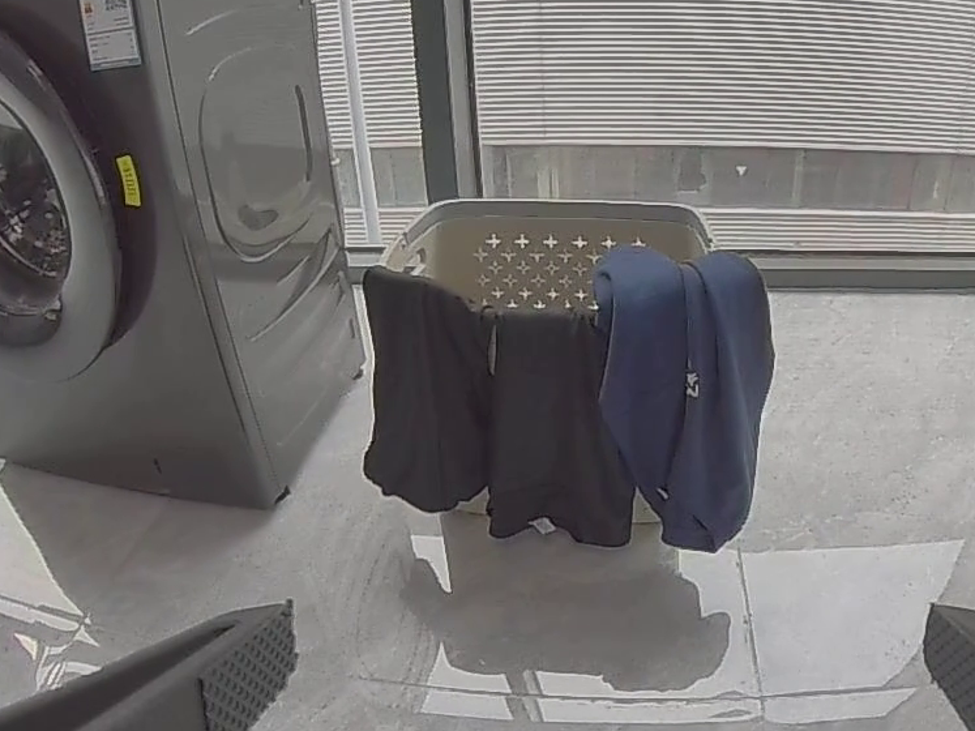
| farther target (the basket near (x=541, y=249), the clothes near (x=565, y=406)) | the basket |
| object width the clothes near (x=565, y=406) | 12.3 centimeters |
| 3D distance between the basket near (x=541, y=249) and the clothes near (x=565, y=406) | 29.2 centimeters |
